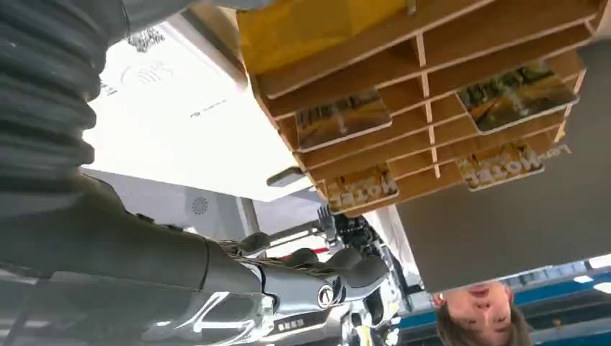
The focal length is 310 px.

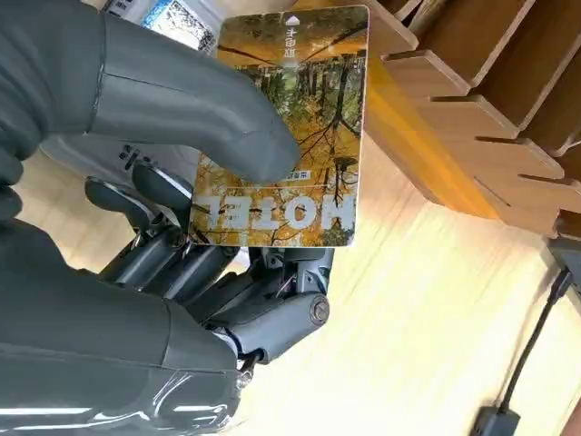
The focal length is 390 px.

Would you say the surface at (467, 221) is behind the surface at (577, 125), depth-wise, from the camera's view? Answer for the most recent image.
Yes.
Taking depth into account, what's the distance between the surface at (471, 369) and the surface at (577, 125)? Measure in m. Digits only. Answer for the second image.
0.271
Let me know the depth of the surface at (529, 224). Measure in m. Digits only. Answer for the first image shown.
0.340
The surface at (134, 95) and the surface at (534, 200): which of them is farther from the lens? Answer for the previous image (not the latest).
surface at (534, 200)
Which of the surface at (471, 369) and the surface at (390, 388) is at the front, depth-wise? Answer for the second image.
surface at (390, 388)
